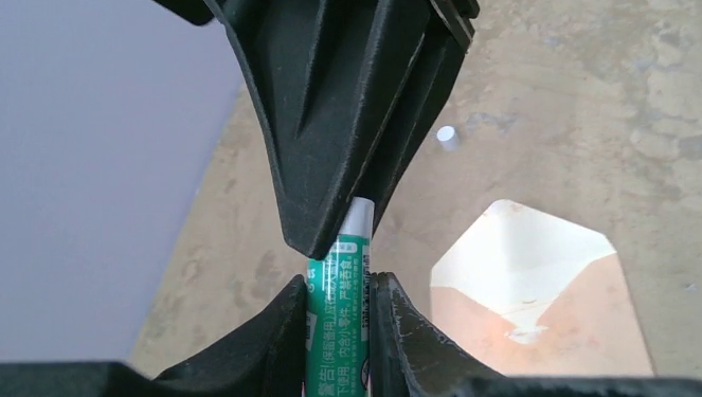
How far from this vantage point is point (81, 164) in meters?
0.57

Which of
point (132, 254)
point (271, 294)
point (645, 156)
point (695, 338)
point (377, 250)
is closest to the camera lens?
point (695, 338)

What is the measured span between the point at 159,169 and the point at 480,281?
476mm

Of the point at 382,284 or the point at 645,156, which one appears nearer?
the point at 382,284

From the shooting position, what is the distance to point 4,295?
49.4 cm

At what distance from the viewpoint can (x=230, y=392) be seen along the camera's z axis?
5.9cm

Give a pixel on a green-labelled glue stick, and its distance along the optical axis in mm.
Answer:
[342, 357], 118 mm

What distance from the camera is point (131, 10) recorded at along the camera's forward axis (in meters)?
0.63

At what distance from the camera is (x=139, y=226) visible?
0.62 meters

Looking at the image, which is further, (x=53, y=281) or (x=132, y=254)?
(x=132, y=254)

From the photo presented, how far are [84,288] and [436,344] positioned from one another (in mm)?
587

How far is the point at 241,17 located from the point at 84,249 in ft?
1.71

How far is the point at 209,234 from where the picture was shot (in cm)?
62.9

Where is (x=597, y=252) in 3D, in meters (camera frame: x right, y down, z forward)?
(0.203, 0.044, 0.362)

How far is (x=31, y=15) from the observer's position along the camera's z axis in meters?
0.53

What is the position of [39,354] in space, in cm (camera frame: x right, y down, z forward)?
(-34.8, 17.5, 51.6)

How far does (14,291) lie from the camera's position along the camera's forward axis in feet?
1.65

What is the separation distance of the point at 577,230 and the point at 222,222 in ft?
1.46
